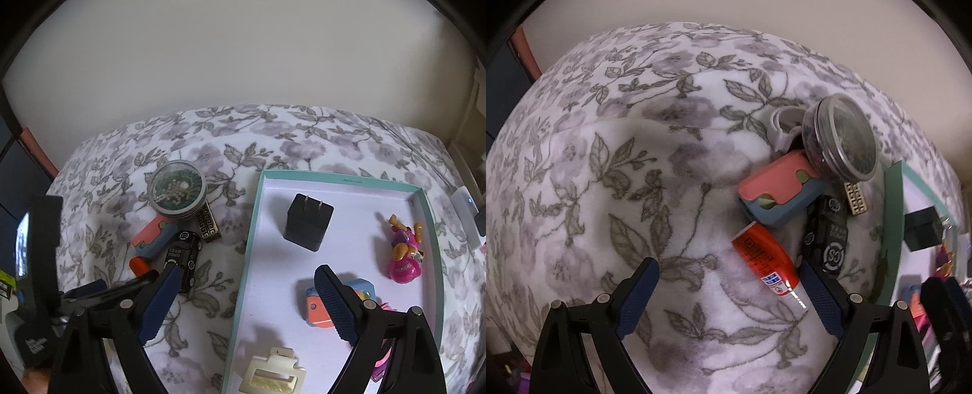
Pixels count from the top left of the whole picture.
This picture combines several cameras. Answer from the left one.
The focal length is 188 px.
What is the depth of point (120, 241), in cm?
23.5
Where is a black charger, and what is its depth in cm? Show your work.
Location: (308, 221)
Opposite edges: (287, 214), (326, 230)
Apparent size = sqrt((326 - 287)^2 + (230 - 214)^2) = 42 px
True size ≈ 3.7 cm
Depth = focal length * true size / apparent size = 188 * 3.7 / 42 = 16.6 cm
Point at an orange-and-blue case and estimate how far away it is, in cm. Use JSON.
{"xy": [319, 311], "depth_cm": 13.8}
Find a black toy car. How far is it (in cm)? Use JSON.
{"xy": [184, 259], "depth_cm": 18.4}
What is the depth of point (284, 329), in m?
0.15
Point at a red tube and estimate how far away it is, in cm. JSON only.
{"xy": [138, 265], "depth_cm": 18.7}
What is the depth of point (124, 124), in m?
0.47
